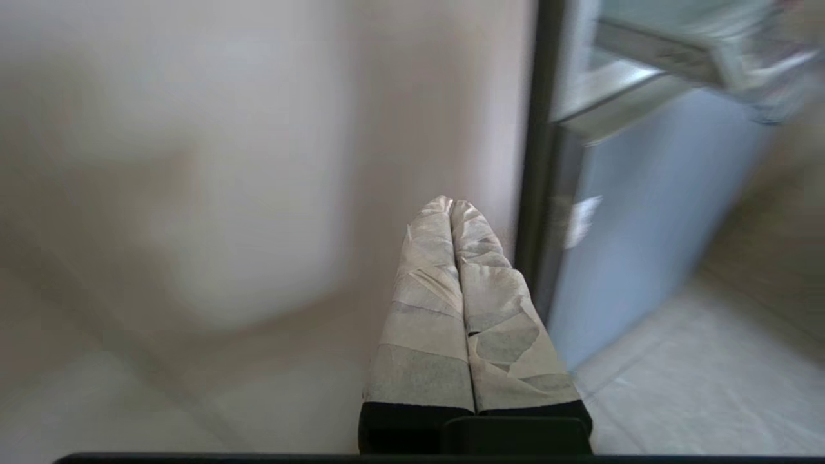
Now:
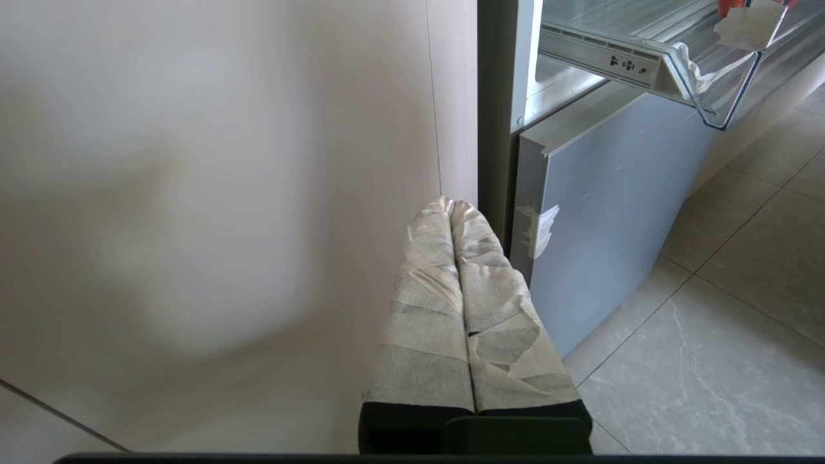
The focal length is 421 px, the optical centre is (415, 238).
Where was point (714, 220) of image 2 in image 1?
[758, 232]
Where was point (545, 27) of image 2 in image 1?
[599, 20]
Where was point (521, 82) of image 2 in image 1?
[566, 72]
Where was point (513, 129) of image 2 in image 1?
[553, 118]
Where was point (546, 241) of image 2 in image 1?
[584, 231]
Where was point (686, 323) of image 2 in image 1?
[719, 334]
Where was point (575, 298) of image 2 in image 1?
[605, 296]
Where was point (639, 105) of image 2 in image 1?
[687, 102]
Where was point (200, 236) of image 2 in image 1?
[259, 195]
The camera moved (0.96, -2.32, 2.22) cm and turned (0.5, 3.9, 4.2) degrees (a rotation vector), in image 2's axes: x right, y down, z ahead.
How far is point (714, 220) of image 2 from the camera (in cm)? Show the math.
Same point in image 1: (758, 232)
Lens distortion: small
With the camera's turn undone = (758, 232) rotated by (-0.5, -3.9, -4.2) degrees = (712, 213)
Disparity in y = 213 - 220 = -7 px, too small to triangulate
Depth ≈ 140.4 cm
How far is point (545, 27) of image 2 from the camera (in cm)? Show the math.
Same point in image 1: (599, 20)
Lens distortion: small
With the camera's turn undone = (599, 20) rotated by (-0.5, -3.9, -4.2) degrees = (549, 19)
Disparity in y = 19 - 27 = -8 px, too small to triangulate
Depth ≈ 49.4 cm
